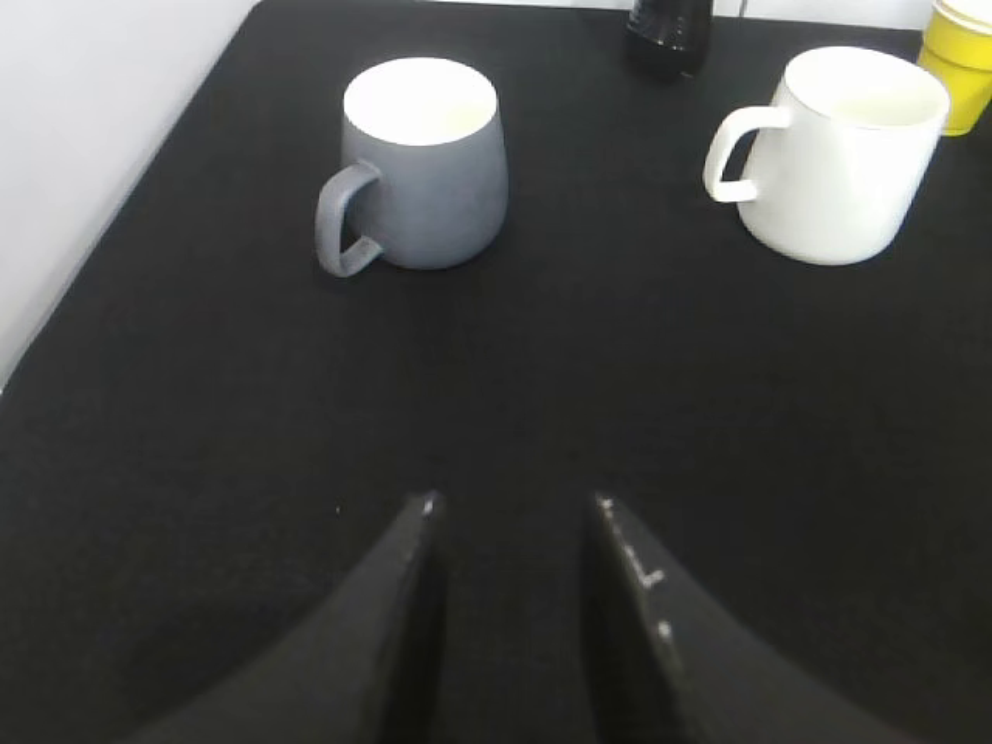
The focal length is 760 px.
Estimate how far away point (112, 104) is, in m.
0.47
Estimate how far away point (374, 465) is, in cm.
31.8
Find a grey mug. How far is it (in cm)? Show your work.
Position in the image: (416, 169)
Edges: (411, 58), (411, 268)
Size in pixels = 268 - 58 = 210 px
Physical size ≈ 10.3 cm
Distance = focal length × physical size / size in pixels = 760 × 10.3 / 210 = 37.3 cm
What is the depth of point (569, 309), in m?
0.39
